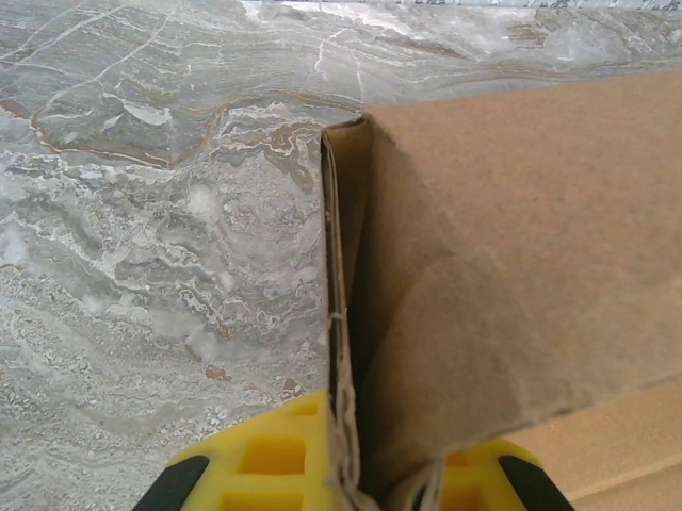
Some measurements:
the paper box near <512, 266> z distance from camera: 6.2 cm
the spot at <643, 479> z distance from camera: 18.0 cm
the spot at <118, 432> z distance from camera: 17.5 cm
the spot at <505, 478> z distance from camera: 5.7 cm
the spot at <137, 332> z distance from camera: 19.3 cm
the spot at <190, 168> z distance from camera: 23.2 cm
range to the spot at <199, 198>: 22.5 cm
